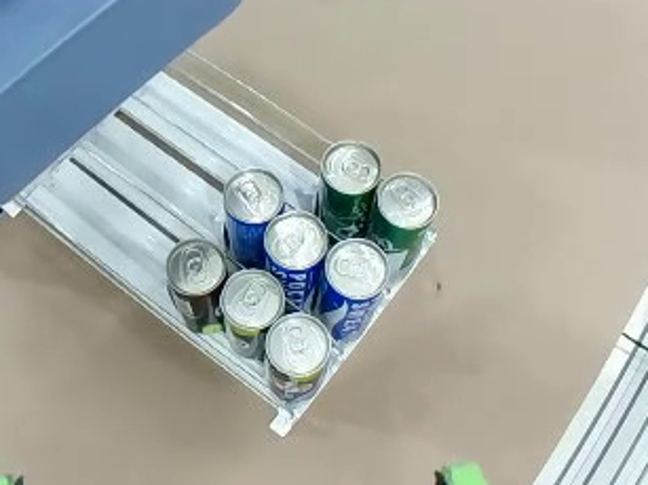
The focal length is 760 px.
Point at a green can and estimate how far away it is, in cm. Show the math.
Pixel: (349, 169)
Opposite edges: (319, 187), (373, 193)
Span in pixels = √((373 - 319)² + (193 - 187)²) = 54 px
Actual span ≈ 4.7 cm
Depth = focal length · actual span / span in pixels = 760 · 4.7 / 54 = 66.1 cm
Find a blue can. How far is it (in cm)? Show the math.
Pixel: (298, 241)
Opposite edges: (267, 261), (324, 261)
Span in pixels = 324 - 267 = 57 px
Actual span ≈ 4.5 cm
Depth = focal length · actual span / span in pixels = 760 · 4.5 / 57 = 60.0 cm
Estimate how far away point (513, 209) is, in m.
0.76
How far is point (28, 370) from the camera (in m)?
0.72
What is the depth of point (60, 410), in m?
0.70
